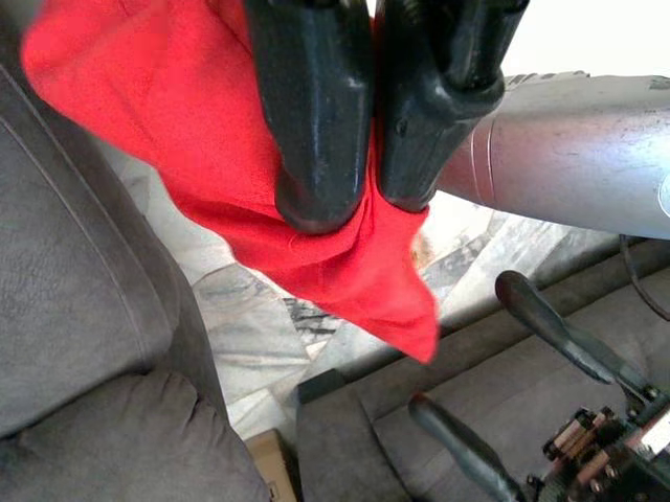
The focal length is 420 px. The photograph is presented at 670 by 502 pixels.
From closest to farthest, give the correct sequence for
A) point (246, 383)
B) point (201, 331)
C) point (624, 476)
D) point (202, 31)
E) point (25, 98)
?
point (202, 31), point (624, 476), point (25, 98), point (201, 331), point (246, 383)

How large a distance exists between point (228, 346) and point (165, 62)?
3.239ft

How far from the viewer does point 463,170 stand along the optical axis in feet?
0.973

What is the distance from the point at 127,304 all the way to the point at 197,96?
0.363 meters

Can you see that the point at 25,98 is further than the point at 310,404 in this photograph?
No

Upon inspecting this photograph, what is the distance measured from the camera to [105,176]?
0.419 metres

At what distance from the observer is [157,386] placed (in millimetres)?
398

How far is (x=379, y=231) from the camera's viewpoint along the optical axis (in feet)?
0.287

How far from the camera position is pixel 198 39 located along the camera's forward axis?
0.087m

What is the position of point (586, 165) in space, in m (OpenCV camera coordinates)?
(0.136, -0.047, 0.227)

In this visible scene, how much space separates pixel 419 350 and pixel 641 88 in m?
0.188

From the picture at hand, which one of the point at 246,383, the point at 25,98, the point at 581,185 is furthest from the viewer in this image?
the point at 246,383

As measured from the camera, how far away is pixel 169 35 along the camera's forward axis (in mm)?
89

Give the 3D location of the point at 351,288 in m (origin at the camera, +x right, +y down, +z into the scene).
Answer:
(0.003, 0.010, 0.106)

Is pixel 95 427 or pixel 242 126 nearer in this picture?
pixel 242 126

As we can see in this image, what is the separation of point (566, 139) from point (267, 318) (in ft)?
2.833

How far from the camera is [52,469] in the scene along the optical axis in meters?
0.353

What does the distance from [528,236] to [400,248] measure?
4.120ft

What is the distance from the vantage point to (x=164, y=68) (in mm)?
90

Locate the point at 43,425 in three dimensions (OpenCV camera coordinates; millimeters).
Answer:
(-270, 159, 377)

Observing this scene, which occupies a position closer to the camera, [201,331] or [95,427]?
[95,427]

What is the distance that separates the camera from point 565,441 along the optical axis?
0.213 meters

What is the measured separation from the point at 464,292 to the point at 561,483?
1092mm
